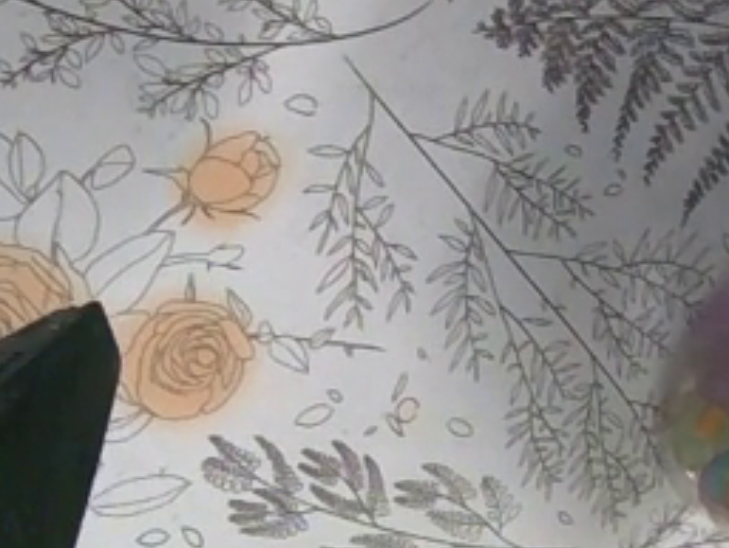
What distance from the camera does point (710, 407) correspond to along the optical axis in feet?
1.030

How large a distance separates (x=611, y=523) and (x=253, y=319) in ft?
0.416

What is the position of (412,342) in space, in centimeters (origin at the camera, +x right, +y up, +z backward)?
(1.2, -1.5, -28.2)

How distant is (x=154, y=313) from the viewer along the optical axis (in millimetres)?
251

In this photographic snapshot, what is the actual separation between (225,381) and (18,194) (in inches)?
2.37

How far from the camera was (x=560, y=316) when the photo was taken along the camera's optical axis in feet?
0.982

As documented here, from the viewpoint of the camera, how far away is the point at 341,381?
0.277 meters

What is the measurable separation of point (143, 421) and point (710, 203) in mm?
153

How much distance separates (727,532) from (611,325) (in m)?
0.088

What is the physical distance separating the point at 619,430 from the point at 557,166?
0.079 metres

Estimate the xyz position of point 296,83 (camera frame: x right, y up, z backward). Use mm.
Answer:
(-13, 39, -249)

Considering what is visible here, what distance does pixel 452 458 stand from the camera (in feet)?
0.980

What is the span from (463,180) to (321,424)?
6.3cm

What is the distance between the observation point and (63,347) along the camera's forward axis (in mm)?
135

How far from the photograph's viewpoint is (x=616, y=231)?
29.9cm

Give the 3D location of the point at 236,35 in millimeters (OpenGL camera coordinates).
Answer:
(-25, 47, -240)

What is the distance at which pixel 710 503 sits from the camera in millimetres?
324

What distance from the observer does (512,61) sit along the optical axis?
0.886ft
